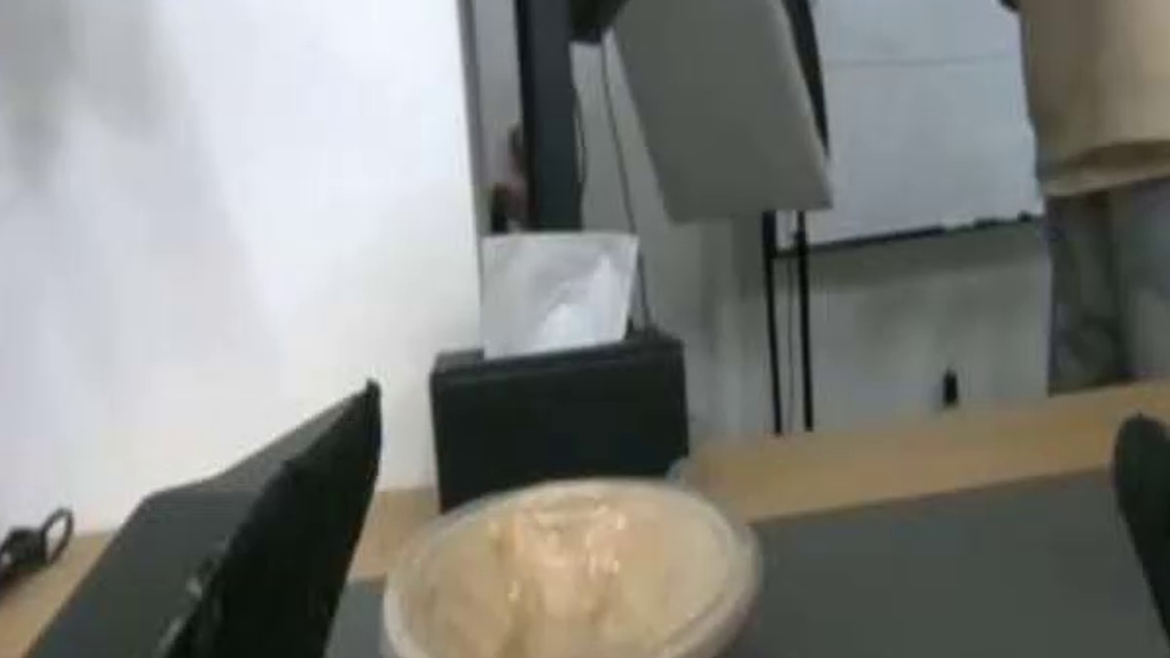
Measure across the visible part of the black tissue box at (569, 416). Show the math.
True span ≈ 19.9 cm
Edge pixels: (433, 433), (686, 403)
Span in pixels = sqrt((686 - 433)^2 + (433 - 403)^2) = 255 px
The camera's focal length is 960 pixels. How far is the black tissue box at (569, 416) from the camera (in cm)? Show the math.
Depth = focal length * true span / span in pixels = 960 * 19.9 / 255 = 74.9 cm
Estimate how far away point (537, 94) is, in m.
1.002
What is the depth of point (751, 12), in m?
1.838
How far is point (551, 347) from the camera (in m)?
0.801
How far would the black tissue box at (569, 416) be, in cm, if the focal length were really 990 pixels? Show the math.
Depth = focal length * true span / span in pixels = 990 * 19.9 / 255 = 77.3 cm
